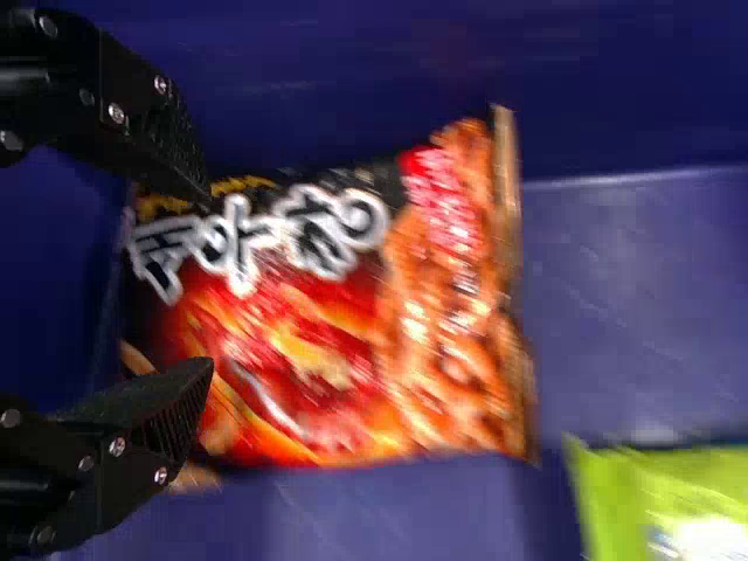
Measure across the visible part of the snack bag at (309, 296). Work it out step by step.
True size: about 19.4 cm
Edges: (131, 309), (511, 282)
Apparent size = sqrt((511 - 131)^2 + (309 - 282)^2) = 381 px
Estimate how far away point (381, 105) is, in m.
0.215
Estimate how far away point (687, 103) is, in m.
0.217
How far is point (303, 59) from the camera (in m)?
0.192
